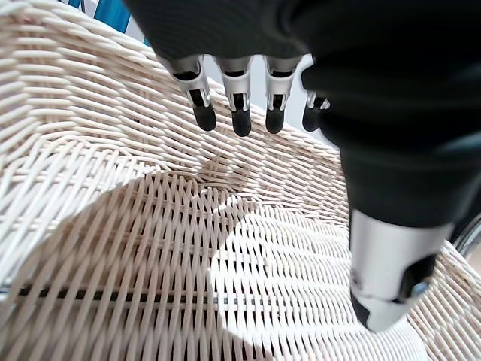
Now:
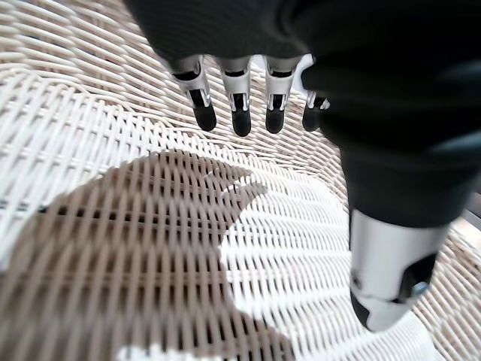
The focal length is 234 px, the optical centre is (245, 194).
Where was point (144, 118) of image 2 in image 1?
[179, 176]
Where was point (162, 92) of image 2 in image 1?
[197, 151]
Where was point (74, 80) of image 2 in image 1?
[119, 144]
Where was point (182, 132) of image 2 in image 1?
[211, 187]
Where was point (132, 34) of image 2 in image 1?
[174, 104]
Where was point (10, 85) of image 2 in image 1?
[60, 154]
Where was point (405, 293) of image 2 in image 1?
on the gripper
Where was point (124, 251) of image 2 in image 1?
[151, 339]
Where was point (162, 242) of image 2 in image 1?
[189, 325]
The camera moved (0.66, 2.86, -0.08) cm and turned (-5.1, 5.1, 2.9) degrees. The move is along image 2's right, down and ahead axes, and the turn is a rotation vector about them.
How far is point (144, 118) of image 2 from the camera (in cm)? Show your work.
In image 1: (179, 176)
Lens distortion: small
With the camera's turn undone = (179, 176) rotated by (5.1, -5.1, -2.9) degrees = (154, 158)
Shift in y = 158 - 118 = 40 px
Pixels from centre = 158 - 194 = -36 px
Depth = (focal length * move down - pixels from centre * move ahead) / shift = (234 * 2.86 - (-36) * (-0.08)) / 40 = (669.24 - 2.88) / 40 = 666.36 / 40 = 16.7 cm
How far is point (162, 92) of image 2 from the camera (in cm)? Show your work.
In image 1: (197, 151)
Lens distortion: small
With the camera's turn undone = (197, 151) rotated by (5.1, -5.1, -2.9) degrees = (171, 131)
Shift in y = 131 - 92 = 39 px
Pixels from centre = 131 - 194 = -63 px
Depth = (focal length * move down - pixels from centre * move ahead) / shift = (234 * 2.86 - (-63) * (-0.08)) / 39 = (669.24 - 5.04) / 39 = 664.2 / 39 = 17.0 cm
